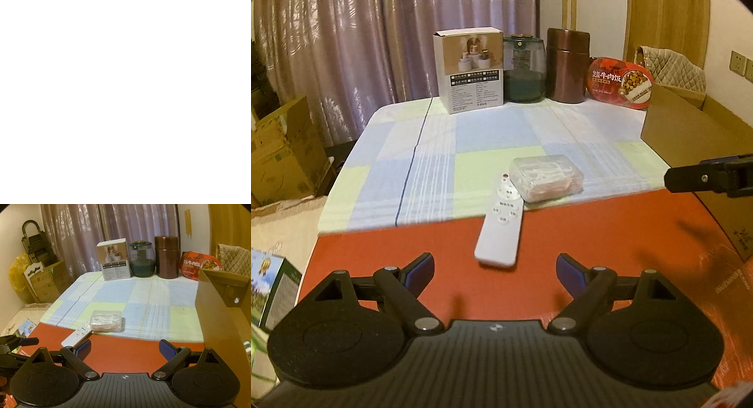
Measured from the camera, the checked cloth @ [439, 157] is 37 centimetres away.
The red food tub @ [620, 81] lies at roughly 52 centimetres from the camera.
The distance from the camera to the white product box @ [470, 68] comes out to 44 centimetres.
The depth of point [310, 154] is 79 centimetres.
Point [638, 96] appears at a camera distance of 52 centimetres.
The distance from the camera to the brown canister @ [567, 64] is 48 centimetres.
The white remote control @ [501, 226] sits 25 centimetres from the camera.
